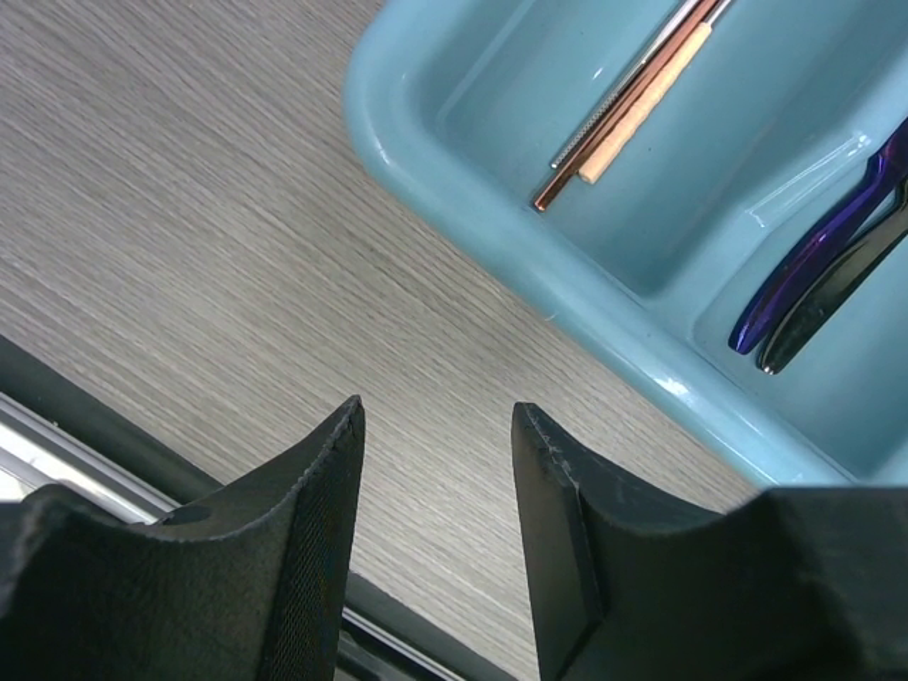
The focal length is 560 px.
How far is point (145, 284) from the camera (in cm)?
24.9
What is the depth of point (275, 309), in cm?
25.4
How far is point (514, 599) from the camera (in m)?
0.283
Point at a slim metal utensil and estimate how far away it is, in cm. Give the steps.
Location: (874, 244)
Endpoints: (827, 267), (854, 290)
Size in pixels = sqrt((854 - 827)**2 + (290 - 267)**2) = 35 px
True size ~ 1.6 cm
Depth = focal length * true size / size in pixels = 560 * 1.6 / 35 = 25.6 cm
